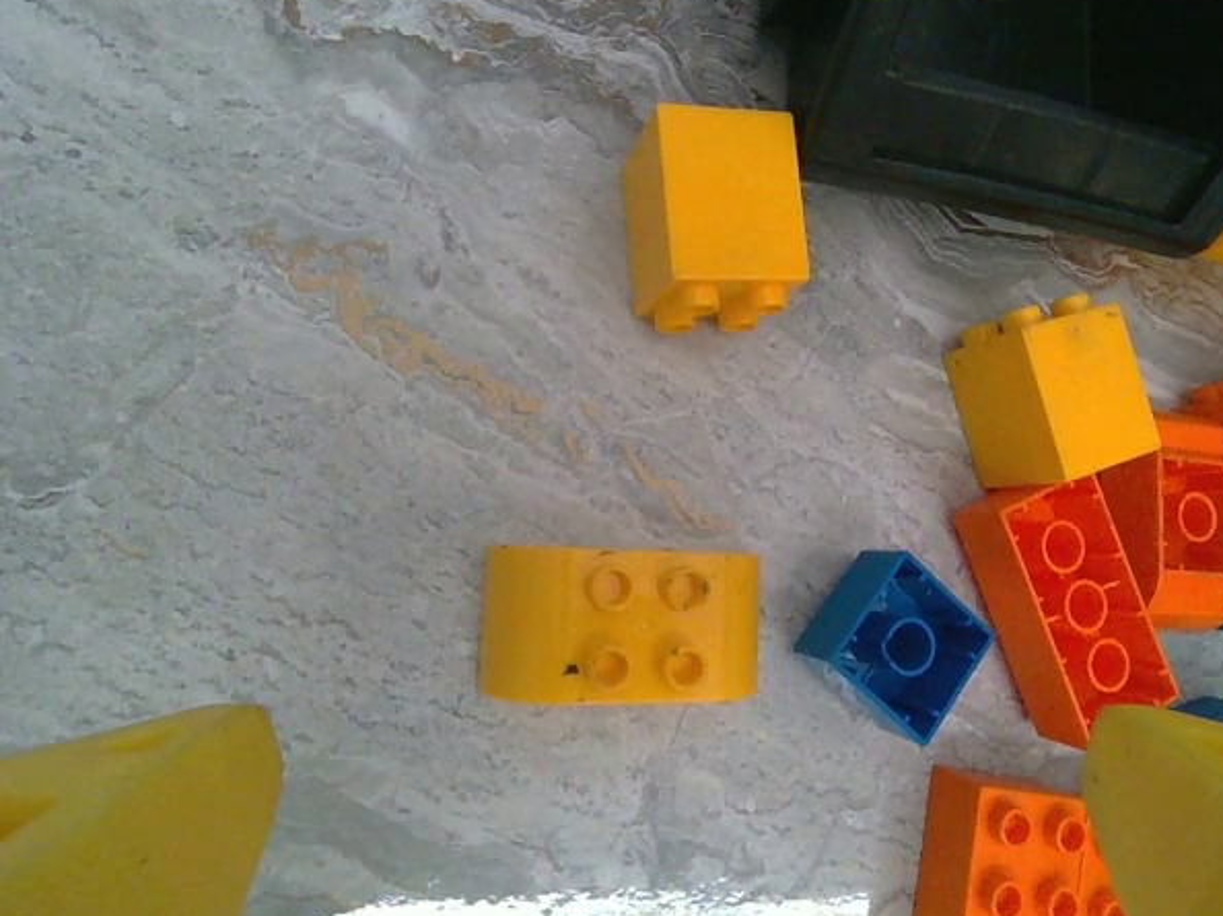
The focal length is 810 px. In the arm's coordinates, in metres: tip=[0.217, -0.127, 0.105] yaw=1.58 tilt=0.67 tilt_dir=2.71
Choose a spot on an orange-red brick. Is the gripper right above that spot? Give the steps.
Orange-red brick: at (1067, 608)
Where the gripper would land: (563, 676)
Offset right in the picture ≈ 0.124 m
Offset up in the picture ≈ 0.012 m
Picture right, in the arm's axes = (cos(yaw), sin(yaw)) = (cos(1.58), sin(1.58)) = (-0.009, 1.000)
Picture up, in the arm's axes = (-sin(yaw), cos(yaw)) = (-1.000, -0.009)
Move = offset right · picture right + offset up · picture up = 0.124 · (-0.009, 1.000) + 0.012 · (-1.000, -0.009) = (-0.013, 0.124) m
Goal = tip + move = (0.217, -0.127) + (-0.013, 0.124) = (0.204, -0.003) m
Distance to move = √((-0.013)² + 0.124²) = 0.125 m
Lined up (within 0.02 m)? 0.125 ≥ 0.02, so no
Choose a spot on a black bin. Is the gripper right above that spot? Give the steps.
Black bin: at (989, 97)
Where the gripper would land: (563, 676)
Offset right in the picture ≈ 0.087 m
Offset up in the picture ≈ 0.125 m
Picture right, in the arm's axes = (cos(yaw), sin(yaw)) = (cos(1.58), sin(1.58)) = (-0.009, 1.000)
Picture up, in the arm's axes = (-sin(yaw), cos(yaw)) = (-1.000, -0.009)
Move = offset right · picture right + offset up · picture up = 0.087 · (-0.009, 1.000) + 0.125 · (-1.000, -0.009) = (-0.126, 0.086) m
Goal = tip + move = (0.217, -0.127) + (-0.126, 0.086) = (0.091, -0.041) m
Distance to move = √((-0.126)² + 0.086²) = 0.153 m
Lined up (within 0.02 m)? 0.153 ≥ 0.02, so no
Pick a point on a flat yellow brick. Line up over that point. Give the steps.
Flat yellow brick: at (618, 620)
Where the gripper would land: (563, 676)
Offset right in the picture ≈ 0.011 m
Offset up in the picture ≈ 0.011 m
Picture right, in the arm's axes = (cos(yaw), sin(yaw)) = (cos(1.58), sin(1.58)) = (-0.009, 1.000)
Picture up, in the arm's axes = (-sin(yaw), cos(yaw)) = (-1.000, -0.009)
Move = offset right · picture right + offset up · picture up = 0.011 · (-0.009, 1.000) + 0.011 · (-1.000, -0.009) = (-0.011, 0.011) m
Goal = tip + move = (0.217, -0.127) + (-0.011, 0.011) = (0.206, -0.116) m
Distance to move = √((-0.011)² + 0.011²) = 0.016 m
Lined up before moving (within 0.02 m)? 0.016 < 0.02, so yes
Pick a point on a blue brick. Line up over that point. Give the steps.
Blue brick: at (894, 643)
Where the gripper would land: (563, 676)
Offset right in the picture ≈ 0.079 m
Offset up in the picture ≈ 0.004 m
Picture right, in the arm's axes = (cos(yaw), sin(yaw)) = (cos(1.58), sin(1.58)) = (-0.009, 1.000)
Picture up, in the arm's axes = (-sin(yaw), cos(yaw)) = (-1.000, -0.009)
Move = offset right · picture right + offset up · picture up = 0.079 · (-0.009, 1.000) + 0.004 · (-1.000, -0.009) = (-0.005, 0.079) m
Goal = tip + move = (0.217, -0.127) + (-0.005, 0.079) = (0.212, -0.048) m
Distance to move = √((-0.005)² + 0.079²) = 0.079 m
Lined up before moving (within 0.02 m)? 0.079 ≥ 0.02, so no
